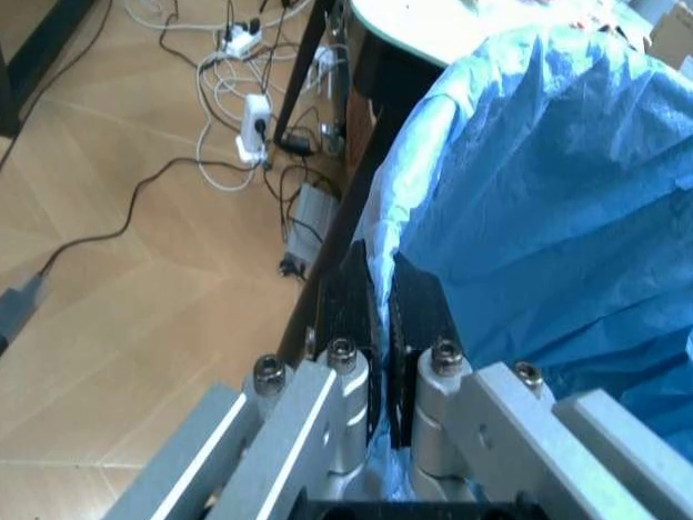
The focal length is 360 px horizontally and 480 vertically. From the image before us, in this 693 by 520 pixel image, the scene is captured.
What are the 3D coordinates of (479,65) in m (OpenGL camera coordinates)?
(0.054, 0.059, -0.144)

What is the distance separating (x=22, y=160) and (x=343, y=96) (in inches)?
41.04

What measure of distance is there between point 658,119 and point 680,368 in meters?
0.10

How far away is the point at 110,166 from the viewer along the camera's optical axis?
104.1 cm

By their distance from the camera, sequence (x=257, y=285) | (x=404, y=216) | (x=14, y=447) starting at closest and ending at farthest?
1. (x=404, y=216)
2. (x=14, y=447)
3. (x=257, y=285)

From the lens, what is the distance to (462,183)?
188 mm

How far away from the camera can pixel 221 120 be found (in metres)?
1.31

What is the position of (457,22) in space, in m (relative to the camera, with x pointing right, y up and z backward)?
(0.096, 0.153, -0.309)

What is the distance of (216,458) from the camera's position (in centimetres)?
7.6

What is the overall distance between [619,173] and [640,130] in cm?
1.9

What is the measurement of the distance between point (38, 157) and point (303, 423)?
1.25 m

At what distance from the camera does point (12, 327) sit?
74.2 cm

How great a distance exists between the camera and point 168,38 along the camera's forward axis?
4.675 ft

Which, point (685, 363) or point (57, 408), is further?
point (57, 408)

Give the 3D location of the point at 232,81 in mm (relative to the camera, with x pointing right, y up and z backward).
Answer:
(-454, 537, -1441)

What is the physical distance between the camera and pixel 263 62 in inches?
62.38

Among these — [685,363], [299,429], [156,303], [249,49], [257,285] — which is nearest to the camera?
[299,429]

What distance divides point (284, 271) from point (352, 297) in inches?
39.17

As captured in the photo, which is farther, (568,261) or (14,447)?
(14,447)

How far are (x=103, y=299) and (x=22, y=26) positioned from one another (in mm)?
874

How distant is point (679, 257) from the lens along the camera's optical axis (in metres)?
0.19

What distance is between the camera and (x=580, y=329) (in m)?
0.23
